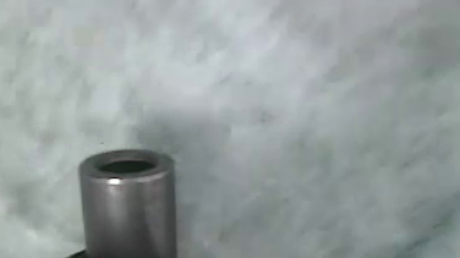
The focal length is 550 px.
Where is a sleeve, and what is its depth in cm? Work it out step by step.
Pixel: (127, 226)
Edges: (86, 246), (177, 241)
Span in pixels = sqrt((177 - 86)**2 + (246 - 241)**2) = 91 px
True span ~ 1.8 cm
Depth = focal length * true span / span in pixels = 550 * 1.8 / 91 = 10.9 cm
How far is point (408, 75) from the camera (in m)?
0.125
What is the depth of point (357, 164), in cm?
12.9
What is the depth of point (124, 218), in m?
0.102
